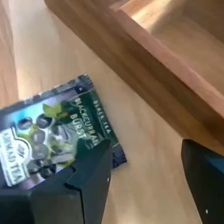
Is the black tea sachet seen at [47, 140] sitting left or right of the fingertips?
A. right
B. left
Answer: B
